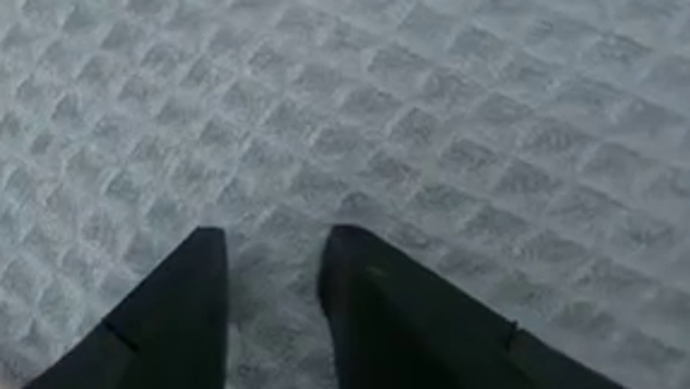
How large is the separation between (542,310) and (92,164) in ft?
0.222

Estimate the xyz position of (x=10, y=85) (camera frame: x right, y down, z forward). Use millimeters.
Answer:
(-54, -18, 119)

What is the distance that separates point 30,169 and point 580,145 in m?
0.081

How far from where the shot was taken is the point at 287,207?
0.371ft

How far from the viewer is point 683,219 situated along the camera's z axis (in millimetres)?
107

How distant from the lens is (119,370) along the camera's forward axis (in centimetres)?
6.5

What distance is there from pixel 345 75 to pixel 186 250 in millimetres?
35

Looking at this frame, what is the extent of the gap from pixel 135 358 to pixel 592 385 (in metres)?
0.038

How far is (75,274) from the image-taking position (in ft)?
0.382

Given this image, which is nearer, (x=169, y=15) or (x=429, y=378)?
(x=429, y=378)

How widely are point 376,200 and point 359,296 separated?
25mm

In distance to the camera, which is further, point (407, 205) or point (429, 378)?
point (407, 205)

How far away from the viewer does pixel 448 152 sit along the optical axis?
0.364ft

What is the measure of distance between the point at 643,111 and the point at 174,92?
0.064m

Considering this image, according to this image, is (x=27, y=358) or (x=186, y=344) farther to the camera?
(x=27, y=358)

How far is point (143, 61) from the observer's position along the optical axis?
0.382 ft

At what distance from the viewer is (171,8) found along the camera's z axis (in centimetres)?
11.6

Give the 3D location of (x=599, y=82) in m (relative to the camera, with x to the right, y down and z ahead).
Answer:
(0.033, -0.015, 0.109)

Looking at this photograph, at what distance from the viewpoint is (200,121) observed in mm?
115

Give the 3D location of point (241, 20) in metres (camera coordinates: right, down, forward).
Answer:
(-0.016, -0.026, 0.115)

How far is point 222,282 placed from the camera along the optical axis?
92 mm
